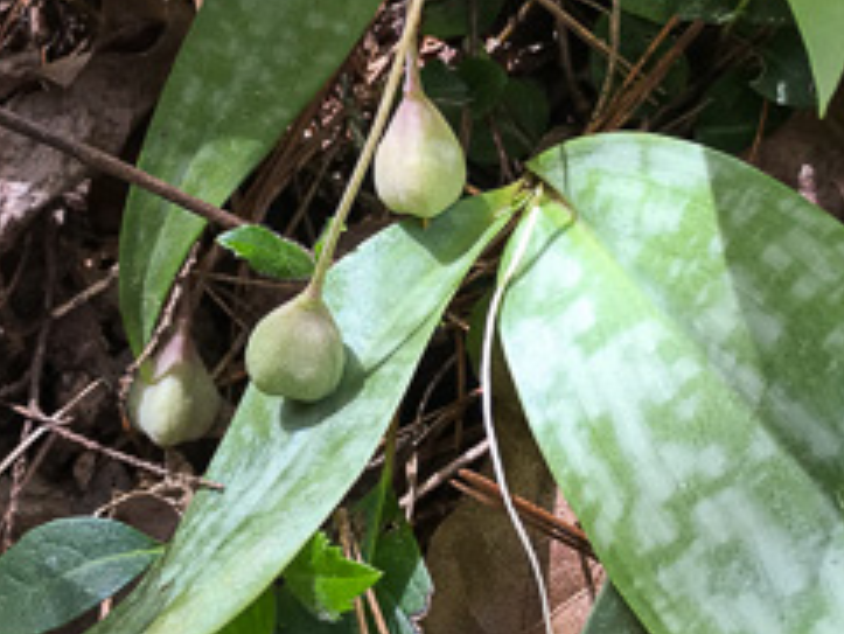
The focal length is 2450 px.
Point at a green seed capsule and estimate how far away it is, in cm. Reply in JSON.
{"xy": [418, 162], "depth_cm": 27.2}
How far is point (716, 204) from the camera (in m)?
0.265
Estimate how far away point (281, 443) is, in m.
0.277
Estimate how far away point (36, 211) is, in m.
0.329
